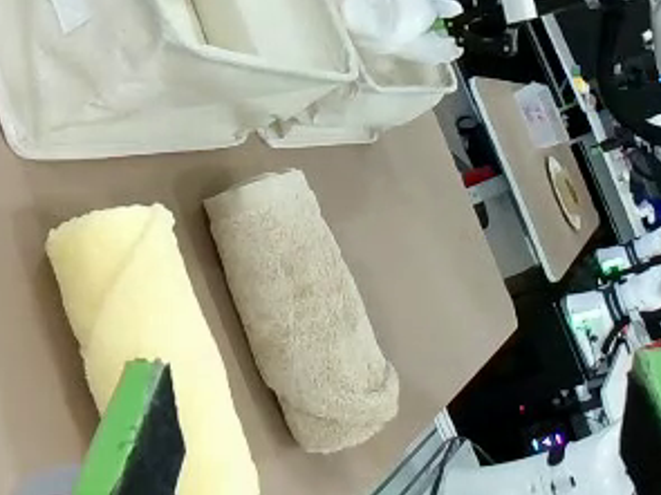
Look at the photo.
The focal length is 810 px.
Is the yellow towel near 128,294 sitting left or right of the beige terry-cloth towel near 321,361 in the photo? left
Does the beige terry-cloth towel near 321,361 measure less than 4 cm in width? no
